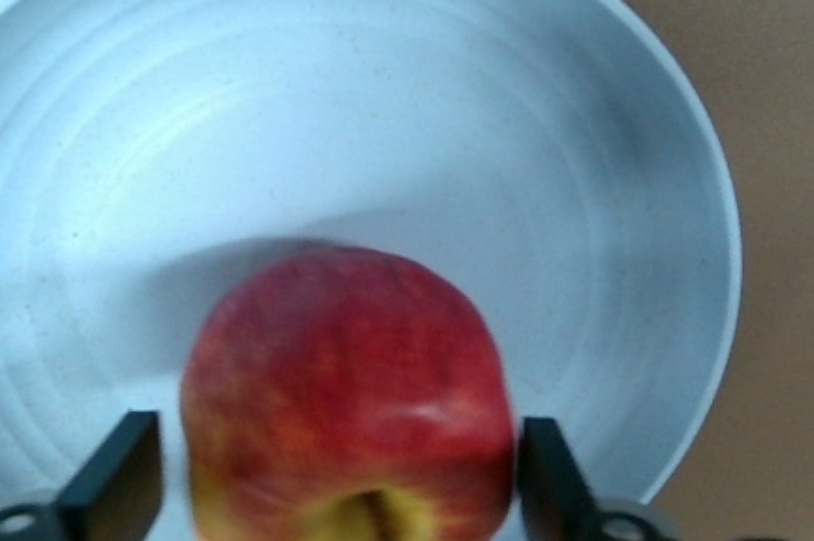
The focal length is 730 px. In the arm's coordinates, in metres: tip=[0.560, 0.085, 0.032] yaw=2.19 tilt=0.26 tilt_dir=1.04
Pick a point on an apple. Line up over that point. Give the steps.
Apple: pixel (350, 421)
Where the gripper would land: (341, 469)
Offset right in the picture ≈ 0.002 m
Offset up in the picture ≈ 0.033 m
Picture right, in the arm's axes = (cos(yaw), sin(yaw)) = (cos(2.19), sin(2.19)) = (-0.580, 0.814)
Picture up, in the arm's axes = (-sin(yaw), cos(yaw)) = (-0.814, -0.580)
Move = offset right · picture right + offset up · picture up = 0.002 · (-0.580, 0.814) + 0.033 · (-0.814, -0.580) = (-0.028, -0.018) m
Goal = tip + move = (0.560, 0.085) + (-0.028, -0.018) = (0.532, 0.067) m
Length of the move = √((-0.028)² + (-0.018)²) = 0.033 m
Already lined up (within 0.02 m)? 0.033 ≥ 0.02, so no
